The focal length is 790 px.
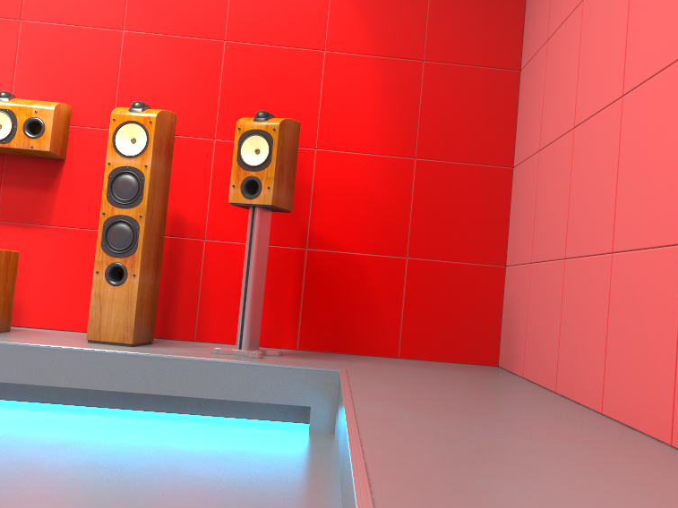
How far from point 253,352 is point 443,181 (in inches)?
52.5

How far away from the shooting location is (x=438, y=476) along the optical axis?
1.41m

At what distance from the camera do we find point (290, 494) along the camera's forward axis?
85.7 inches

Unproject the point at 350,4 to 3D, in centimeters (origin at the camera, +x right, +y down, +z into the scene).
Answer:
(6, -126, 399)

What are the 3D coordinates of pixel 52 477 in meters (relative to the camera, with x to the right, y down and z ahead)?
(-0.76, 0.60, 2.17)

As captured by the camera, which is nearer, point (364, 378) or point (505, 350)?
point (364, 378)

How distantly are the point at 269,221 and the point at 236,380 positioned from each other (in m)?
0.75

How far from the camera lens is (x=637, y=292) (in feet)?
7.27

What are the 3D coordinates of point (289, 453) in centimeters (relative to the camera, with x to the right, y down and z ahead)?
(-16, 67, 269)

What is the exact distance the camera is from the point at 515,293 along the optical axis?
3.69 meters

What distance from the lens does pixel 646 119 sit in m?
2.26

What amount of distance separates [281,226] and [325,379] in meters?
1.05

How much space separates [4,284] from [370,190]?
1.72 m

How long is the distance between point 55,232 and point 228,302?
904 millimetres

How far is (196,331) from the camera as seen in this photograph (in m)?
3.91

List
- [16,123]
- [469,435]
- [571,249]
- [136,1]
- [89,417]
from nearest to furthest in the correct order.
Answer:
[469,435] < [571,249] < [89,417] < [16,123] < [136,1]

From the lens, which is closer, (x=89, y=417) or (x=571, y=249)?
(x=571, y=249)

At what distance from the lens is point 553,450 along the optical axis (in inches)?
68.9

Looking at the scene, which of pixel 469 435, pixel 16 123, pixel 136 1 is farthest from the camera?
pixel 136 1

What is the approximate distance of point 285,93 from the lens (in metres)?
3.97

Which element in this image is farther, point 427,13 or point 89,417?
point 427,13

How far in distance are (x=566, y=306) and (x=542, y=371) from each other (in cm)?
37

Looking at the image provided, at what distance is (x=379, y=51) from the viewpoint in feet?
13.1
